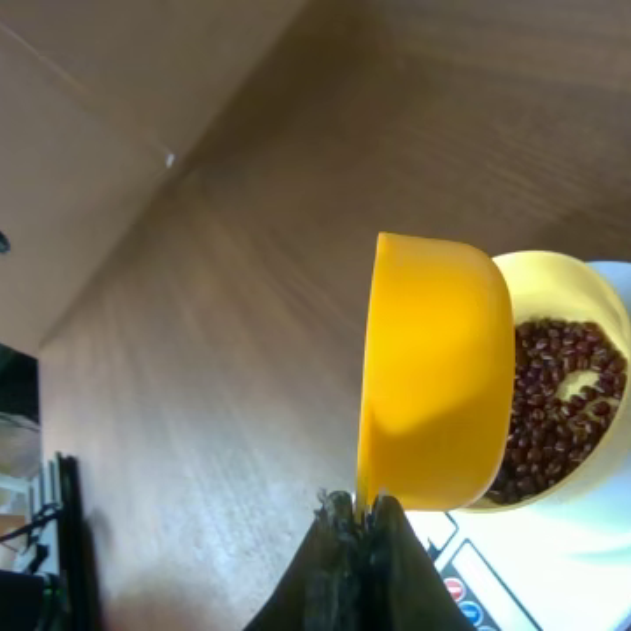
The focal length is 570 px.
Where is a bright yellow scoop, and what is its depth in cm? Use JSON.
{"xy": [439, 356], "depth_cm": 11.0}
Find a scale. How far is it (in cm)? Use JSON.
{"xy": [540, 570], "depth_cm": 25.1}
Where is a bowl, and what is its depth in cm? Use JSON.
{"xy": [556, 288], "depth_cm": 26.6}
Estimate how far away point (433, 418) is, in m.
0.107
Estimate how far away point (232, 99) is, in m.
0.903
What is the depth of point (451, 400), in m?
0.108
